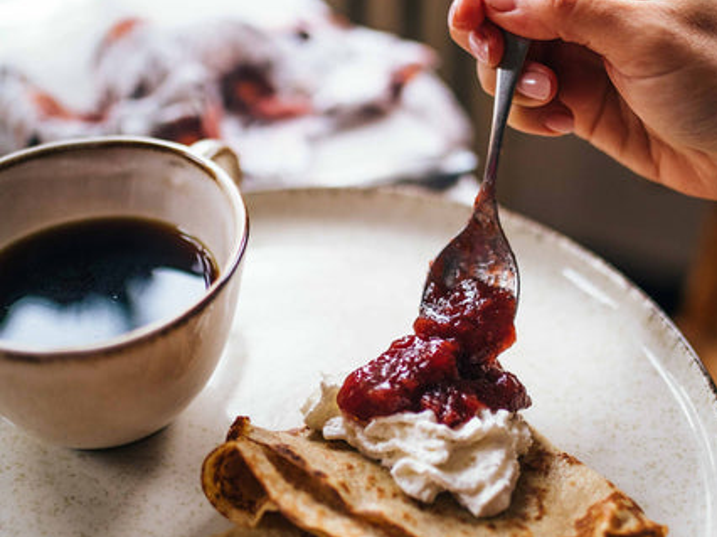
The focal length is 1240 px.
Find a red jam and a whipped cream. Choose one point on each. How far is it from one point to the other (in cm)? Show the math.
Red jam: at (443, 361), depth ~ 41.2 cm
Whipped cream: at (433, 450), depth ~ 39.6 cm
Difference in the image plane ~ 2.9 cm
Depth difference = 41.2 - 39.6 = 1.6 cm
Distance = sqrt(difference in the image plane**2 + depth difference**2) = sqrt(2.9**2 + 1.6**2) = 3.3 cm
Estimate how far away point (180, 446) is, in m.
0.425
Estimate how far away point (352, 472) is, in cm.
39.6
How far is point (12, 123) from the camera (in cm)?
58.5
